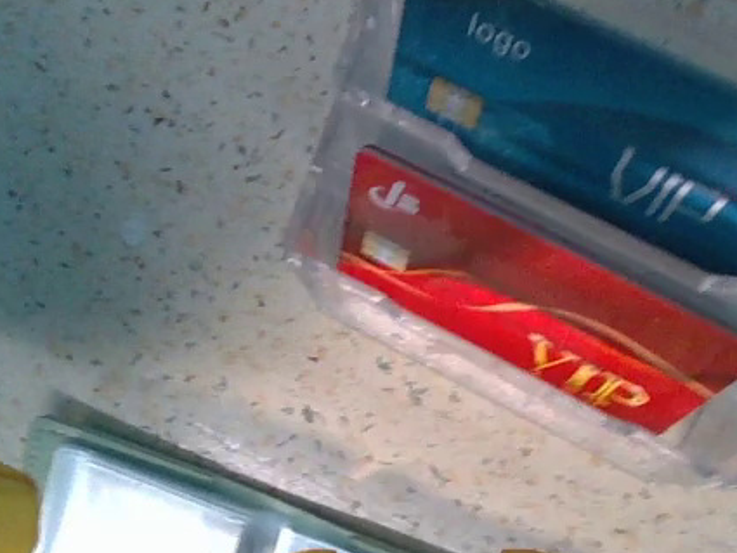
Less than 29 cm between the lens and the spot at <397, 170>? Yes
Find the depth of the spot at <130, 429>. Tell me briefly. Around 20.5 cm.
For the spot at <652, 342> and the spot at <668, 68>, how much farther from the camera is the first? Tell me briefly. 2.1 cm behind.
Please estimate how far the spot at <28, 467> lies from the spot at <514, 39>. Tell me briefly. About 18.8 cm, straight-line.
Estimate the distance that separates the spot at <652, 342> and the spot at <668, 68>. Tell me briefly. It's about 5.1 cm.
